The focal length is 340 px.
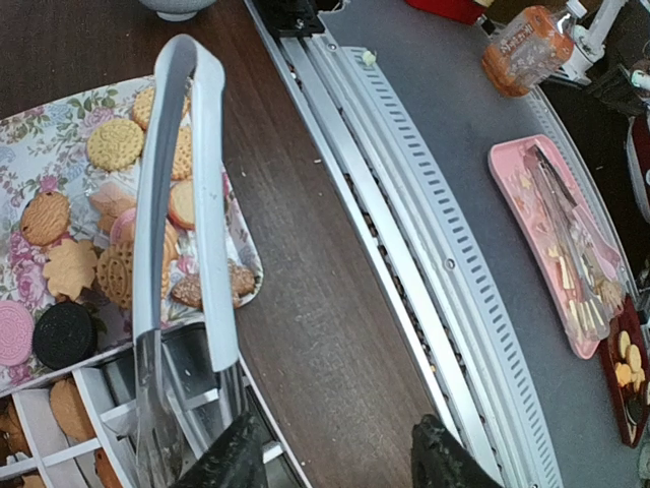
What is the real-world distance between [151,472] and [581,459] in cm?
48.3

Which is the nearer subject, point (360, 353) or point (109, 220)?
point (109, 220)

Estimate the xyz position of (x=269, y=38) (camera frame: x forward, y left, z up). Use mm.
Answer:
(325, 72, 240)

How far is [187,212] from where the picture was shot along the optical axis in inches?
8.80

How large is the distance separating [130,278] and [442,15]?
621 millimetres

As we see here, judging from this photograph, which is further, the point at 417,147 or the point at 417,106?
the point at 417,106

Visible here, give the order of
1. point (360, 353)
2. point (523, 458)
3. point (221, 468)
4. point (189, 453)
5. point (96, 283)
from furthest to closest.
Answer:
point (523, 458)
point (360, 353)
point (96, 283)
point (189, 453)
point (221, 468)

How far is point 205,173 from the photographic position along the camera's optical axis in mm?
115

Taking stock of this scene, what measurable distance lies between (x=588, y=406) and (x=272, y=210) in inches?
18.34

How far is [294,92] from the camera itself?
0.311m

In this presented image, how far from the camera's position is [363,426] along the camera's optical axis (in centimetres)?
23.9

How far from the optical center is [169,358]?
0.172 m

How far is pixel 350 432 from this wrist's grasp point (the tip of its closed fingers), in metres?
0.162

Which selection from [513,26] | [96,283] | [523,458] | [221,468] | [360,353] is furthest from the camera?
[513,26]

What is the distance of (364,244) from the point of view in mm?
287

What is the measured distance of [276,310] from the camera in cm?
24.2

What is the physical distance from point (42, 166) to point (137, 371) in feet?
0.631

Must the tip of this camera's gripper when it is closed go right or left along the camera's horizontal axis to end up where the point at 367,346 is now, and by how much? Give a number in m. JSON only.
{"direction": "right", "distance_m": 0.025}

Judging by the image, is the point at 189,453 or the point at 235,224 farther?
the point at 235,224

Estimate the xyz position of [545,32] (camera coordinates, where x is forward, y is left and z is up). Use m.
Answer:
(0.355, -0.303, 0.318)

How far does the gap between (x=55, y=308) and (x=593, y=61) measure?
1.095 m

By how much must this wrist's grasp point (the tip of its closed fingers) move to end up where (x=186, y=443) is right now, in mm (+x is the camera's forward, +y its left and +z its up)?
(60, 80, -48)

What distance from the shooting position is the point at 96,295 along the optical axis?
192mm

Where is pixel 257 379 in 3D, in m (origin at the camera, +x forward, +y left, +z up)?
(0.222, 0.053, -0.086)

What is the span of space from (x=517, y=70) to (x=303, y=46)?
32.9 cm

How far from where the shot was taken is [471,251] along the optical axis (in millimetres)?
330

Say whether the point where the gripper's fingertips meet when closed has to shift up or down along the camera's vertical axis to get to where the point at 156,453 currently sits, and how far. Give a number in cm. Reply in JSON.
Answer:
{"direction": "down", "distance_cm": 4.8}
